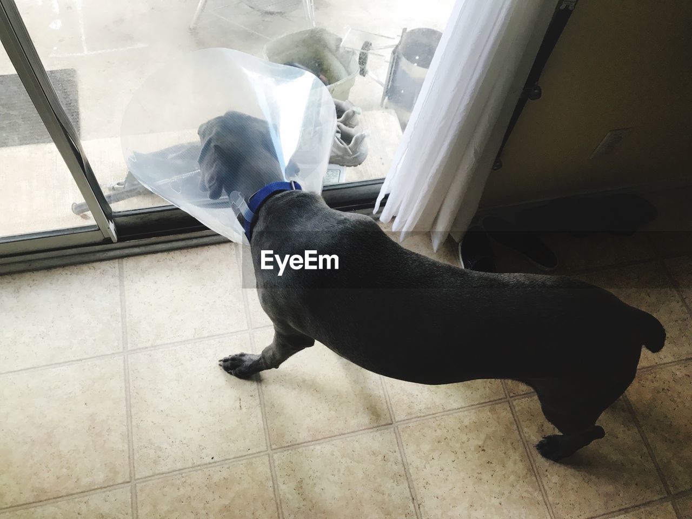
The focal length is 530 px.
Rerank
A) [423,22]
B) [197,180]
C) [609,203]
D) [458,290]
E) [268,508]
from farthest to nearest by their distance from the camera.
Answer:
[609,203], [423,22], [268,508], [197,180], [458,290]

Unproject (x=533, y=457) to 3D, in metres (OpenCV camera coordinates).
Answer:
(0.51, 0.54, 1.45)

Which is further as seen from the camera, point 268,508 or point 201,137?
point 268,508

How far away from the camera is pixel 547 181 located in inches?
71.2

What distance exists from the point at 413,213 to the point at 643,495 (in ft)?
3.20

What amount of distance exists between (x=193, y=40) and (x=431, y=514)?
143cm

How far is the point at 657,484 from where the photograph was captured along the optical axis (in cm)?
143

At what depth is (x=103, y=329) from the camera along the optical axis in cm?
155

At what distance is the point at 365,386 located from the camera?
1512mm

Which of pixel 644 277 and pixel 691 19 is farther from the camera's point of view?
pixel 644 277

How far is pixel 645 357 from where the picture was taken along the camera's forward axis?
1616mm

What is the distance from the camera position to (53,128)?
4.15ft

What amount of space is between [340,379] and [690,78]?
1.28m

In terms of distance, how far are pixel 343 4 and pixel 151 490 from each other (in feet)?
4.84

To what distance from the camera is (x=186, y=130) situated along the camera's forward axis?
1.17 metres

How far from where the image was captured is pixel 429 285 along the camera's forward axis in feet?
3.13

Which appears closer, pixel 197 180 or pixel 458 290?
pixel 458 290

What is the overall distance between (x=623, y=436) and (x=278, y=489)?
3.14 ft

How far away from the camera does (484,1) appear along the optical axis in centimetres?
104

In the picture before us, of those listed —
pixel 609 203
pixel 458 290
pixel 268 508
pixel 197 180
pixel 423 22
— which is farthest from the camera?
pixel 609 203

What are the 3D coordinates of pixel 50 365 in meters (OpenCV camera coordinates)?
(-0.83, 0.30, 1.49)

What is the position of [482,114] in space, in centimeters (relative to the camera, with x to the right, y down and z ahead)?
(33, -35, 129)

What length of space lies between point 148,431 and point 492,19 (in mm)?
1290
